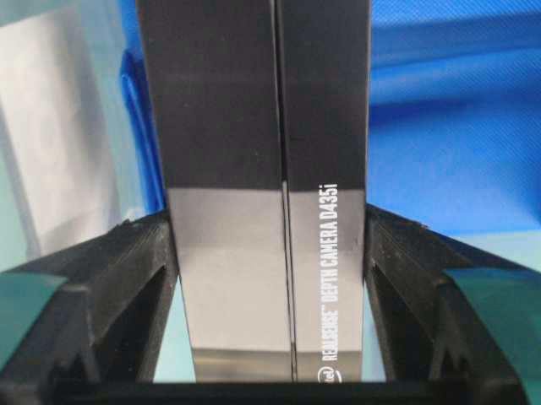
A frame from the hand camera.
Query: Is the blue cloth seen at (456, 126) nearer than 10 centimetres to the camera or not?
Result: no
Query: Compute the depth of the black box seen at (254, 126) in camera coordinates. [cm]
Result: ~13.9 centimetres
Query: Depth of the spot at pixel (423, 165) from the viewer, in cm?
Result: ~24.5 centimetres
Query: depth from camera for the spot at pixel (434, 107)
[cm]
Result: ~23.2 centimetres
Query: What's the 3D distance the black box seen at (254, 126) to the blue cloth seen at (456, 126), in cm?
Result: ~13.3 centimetres
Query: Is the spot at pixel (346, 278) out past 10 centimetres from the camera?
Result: yes
